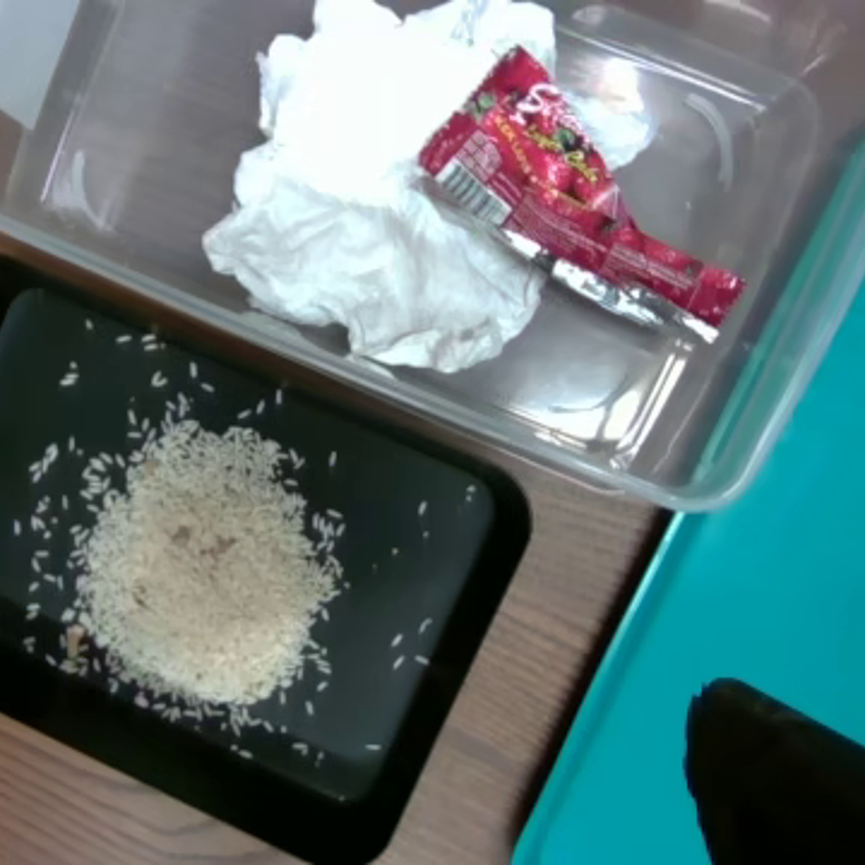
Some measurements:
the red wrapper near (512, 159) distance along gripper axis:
26.0 cm.
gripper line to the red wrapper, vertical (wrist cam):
Up 3.4 cm.
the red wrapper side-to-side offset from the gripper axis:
Right 7.7 cm.
